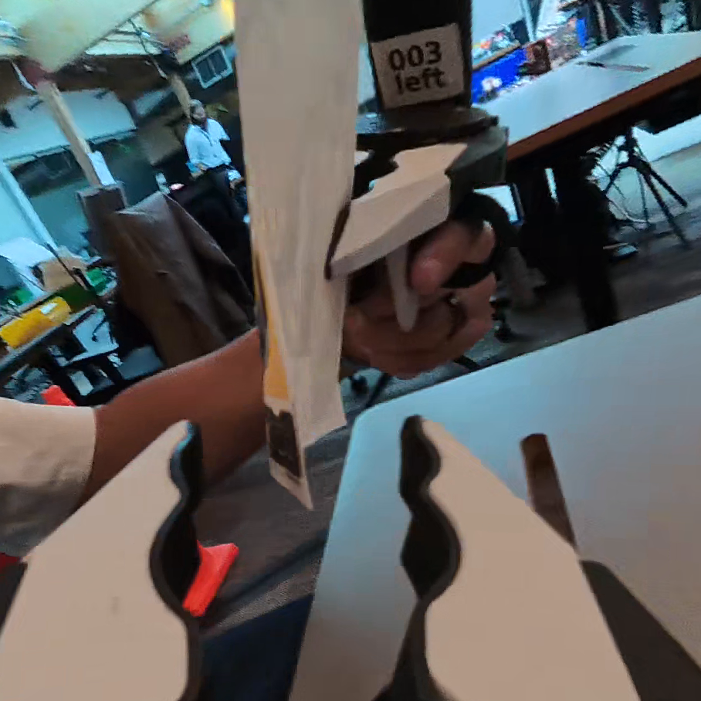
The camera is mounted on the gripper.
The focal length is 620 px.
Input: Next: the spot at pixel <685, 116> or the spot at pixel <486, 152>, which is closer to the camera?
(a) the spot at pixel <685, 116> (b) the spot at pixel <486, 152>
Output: b
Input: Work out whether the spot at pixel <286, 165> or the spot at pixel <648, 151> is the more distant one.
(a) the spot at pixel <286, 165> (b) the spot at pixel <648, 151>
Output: b
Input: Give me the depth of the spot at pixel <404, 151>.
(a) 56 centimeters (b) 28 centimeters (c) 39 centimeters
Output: b
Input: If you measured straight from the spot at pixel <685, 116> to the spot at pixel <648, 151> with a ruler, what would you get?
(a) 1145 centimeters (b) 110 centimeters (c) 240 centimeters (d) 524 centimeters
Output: c
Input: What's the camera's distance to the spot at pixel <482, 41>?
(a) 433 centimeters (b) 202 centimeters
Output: a
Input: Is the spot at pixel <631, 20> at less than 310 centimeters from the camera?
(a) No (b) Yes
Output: a
